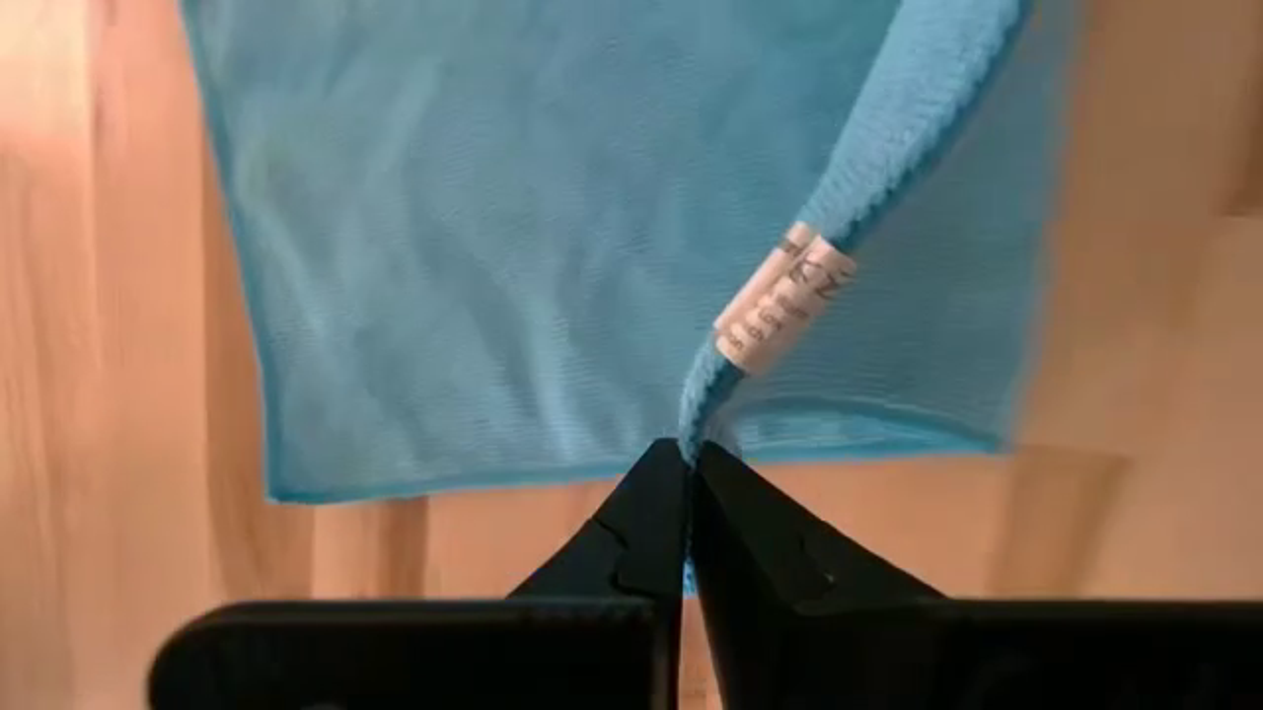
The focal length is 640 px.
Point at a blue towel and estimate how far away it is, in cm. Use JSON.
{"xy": [523, 170], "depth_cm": 19.7}
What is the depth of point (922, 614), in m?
0.038
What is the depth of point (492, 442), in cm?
21.3
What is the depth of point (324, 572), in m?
0.232
